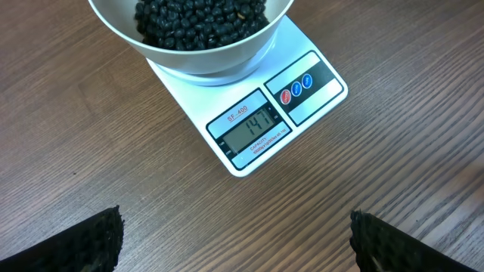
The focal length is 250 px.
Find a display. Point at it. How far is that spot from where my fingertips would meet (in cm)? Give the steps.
Where the fingertips would meet: pixel (240, 223), depth ≈ 9.5 cm
Display: pixel (258, 124), depth ≈ 24.2 cm
Forward = object depth - fingertip depth = 24.2 - 9.5 = 14.7 cm
Right of the fingertips ≈ 1.6 cm
Down from the fingertips ≈ -4.6 cm
Distance = sqrt(forward^2 + right^2 + down^2) = sqrt(14.7^2 + 1.6^2 + (-4.6)^2) = 15.5 cm
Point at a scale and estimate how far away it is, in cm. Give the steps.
Location: (252, 104)
Edge pixels: (193, 121), (306, 36)
Apparent size = sqrt((306 - 193)^2 + (121 - 36)^2) = 141 px
Actual size ≈ 15.0 cm
Depth = focal length * actual size / apparent size = 250 * 15.0 / 141 = 26.6 cm
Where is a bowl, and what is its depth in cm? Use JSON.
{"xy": [207, 61], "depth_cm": 18.1}
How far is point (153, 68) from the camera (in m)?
0.25
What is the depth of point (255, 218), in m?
0.24
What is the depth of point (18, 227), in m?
0.23
